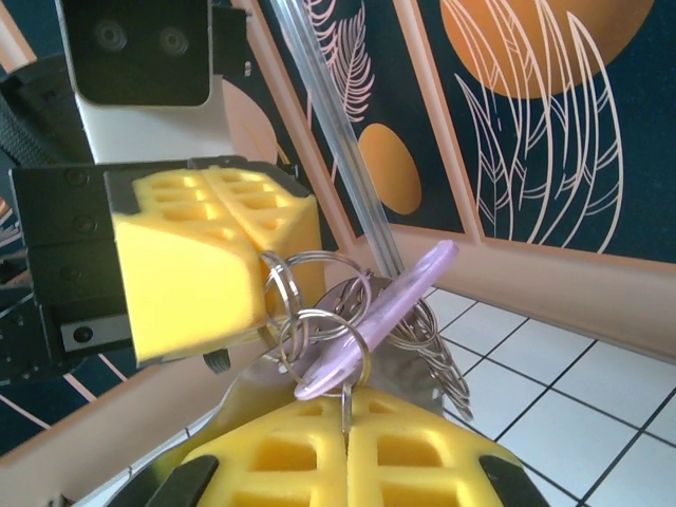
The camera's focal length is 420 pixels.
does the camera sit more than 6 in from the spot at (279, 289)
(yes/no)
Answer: no
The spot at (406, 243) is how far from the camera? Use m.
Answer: 0.849 m
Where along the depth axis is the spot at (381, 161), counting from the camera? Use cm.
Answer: 77.0 cm
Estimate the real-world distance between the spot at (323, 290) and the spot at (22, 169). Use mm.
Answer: 97 mm
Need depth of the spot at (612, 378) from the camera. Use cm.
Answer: 46.9 cm
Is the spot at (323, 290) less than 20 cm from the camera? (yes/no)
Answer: yes
